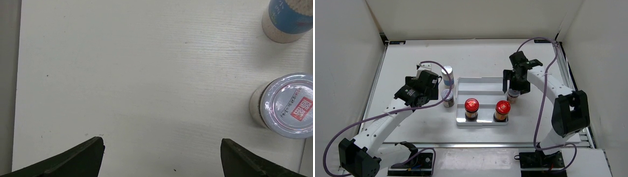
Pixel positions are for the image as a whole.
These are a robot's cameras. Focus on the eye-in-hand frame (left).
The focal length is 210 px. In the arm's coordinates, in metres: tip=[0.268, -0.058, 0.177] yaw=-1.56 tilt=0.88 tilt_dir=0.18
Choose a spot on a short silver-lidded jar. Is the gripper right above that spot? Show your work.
Short silver-lidded jar: at (293, 104)
Where the gripper would land: (187, 127)
Error right in the image ≈ 0.109 m
Error up in the image ≈ 0.030 m
Image right, in the arm's axes = (cos(yaw), sin(yaw)) = (cos(-1.56), sin(-1.56)) = (0.011, -1.000)
Image up, in the arm's axes = (-sin(yaw), cos(yaw)) = (1.000, 0.011)
Move = error right * image right + error up * image up = 0.109 * (0.011, -1.000) + 0.030 * (1.000, 0.011) = (0.031, -0.109) m
Goal = tip + move = (0.268, -0.058) + (0.031, -0.109) = (0.299, -0.167) m
Length of the move = sqrt(0.031^2 + (-0.109)^2) = 0.113 m
Lined up (within 0.02 m)? 0.113 >= 0.02, so no
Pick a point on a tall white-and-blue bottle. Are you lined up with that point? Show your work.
Tall white-and-blue bottle: at (301, 14)
Where the gripper would land: (187, 127)
Error right in the image ≈ 0.116 m
Error up in the image ≈ 0.112 m
Image right, in the arm's axes = (cos(yaw), sin(yaw)) = (cos(-1.56), sin(-1.56)) = (0.011, -1.000)
Image up, in the arm's axes = (-sin(yaw), cos(yaw)) = (1.000, 0.011)
Move = error right * image right + error up * image up = 0.116 * (0.011, -1.000) + 0.112 * (1.000, 0.011) = (0.113, -0.115) m
Goal = tip + move = (0.268, -0.058) + (0.113, -0.115) = (0.381, -0.173) m
Length of the move = sqrt(0.113^2 + (-0.115)^2) = 0.161 m
Lined up (within 0.02 m)? 0.161 >= 0.02, so no
